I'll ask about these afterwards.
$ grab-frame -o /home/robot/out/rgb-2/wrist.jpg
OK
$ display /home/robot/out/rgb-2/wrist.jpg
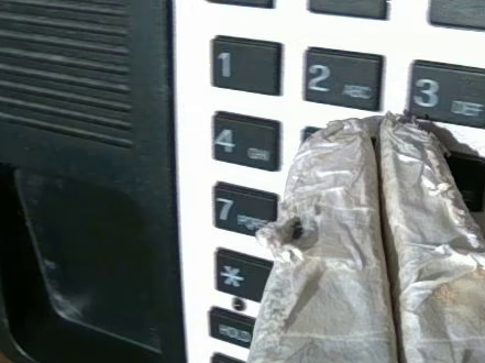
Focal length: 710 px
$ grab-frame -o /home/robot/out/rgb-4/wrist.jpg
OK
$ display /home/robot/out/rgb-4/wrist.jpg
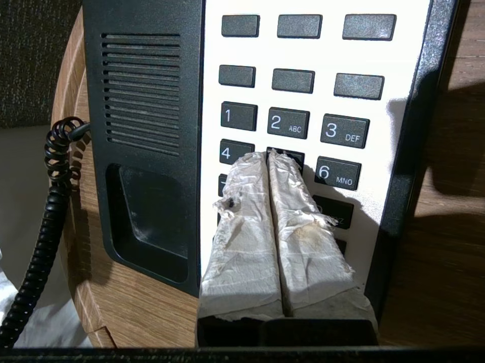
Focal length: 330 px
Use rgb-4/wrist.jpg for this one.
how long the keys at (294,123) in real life around 1.5cm
